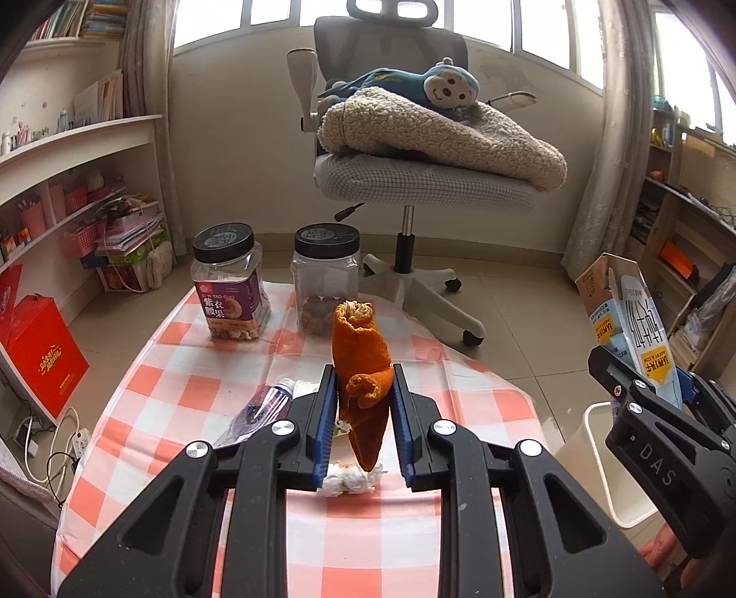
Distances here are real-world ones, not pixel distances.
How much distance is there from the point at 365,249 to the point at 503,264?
0.70m

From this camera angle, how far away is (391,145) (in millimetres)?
440

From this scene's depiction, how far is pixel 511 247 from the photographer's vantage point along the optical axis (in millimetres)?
1298

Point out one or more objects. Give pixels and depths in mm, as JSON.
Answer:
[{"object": "crumpled white tissue", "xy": [352, 481], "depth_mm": 229}, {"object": "checked tablecloth", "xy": [184, 396], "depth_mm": 317}, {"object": "curled orange peel", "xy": [361, 364], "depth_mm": 105}, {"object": "flattened plastic bottle", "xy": [262, 410], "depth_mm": 272}]

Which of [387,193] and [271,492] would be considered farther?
[387,193]

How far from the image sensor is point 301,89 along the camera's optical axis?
21.68 inches

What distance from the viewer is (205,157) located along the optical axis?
0.99 m

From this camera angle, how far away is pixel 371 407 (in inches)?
4.00

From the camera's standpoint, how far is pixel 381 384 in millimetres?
100

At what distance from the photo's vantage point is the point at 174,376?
13.45 inches

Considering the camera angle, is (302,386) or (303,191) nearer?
(302,386)

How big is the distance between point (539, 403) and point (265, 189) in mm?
1287

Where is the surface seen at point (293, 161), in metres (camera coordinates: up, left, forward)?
(0.580, 0.309, 1.061)

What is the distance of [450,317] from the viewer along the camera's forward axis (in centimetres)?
79.2

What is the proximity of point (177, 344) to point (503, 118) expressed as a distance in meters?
0.76

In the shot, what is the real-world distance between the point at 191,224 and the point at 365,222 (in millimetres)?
852

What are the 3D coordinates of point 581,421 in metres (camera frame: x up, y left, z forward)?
(-0.338, -0.600, 0.571)

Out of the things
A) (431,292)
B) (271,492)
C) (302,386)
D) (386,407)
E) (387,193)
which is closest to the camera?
(271,492)
